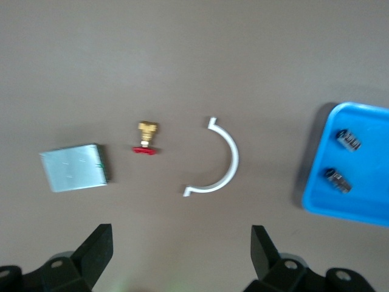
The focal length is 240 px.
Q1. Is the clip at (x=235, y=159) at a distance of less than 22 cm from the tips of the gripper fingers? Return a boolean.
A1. False

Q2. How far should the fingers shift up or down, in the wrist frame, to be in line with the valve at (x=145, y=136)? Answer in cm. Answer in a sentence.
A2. In the wrist view, the vertical jog that puts the tool tip in line with the valve at (x=145, y=136) is 5.7 cm up.

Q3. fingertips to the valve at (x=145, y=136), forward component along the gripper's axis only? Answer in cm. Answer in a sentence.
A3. The along-axis distance from the fingertips to the valve at (x=145, y=136) works out to 36.8 cm.

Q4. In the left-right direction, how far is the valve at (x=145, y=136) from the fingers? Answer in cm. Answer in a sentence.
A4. The sideways correction needed to align the end effector with the valve at (x=145, y=136) is 10.3 cm left.

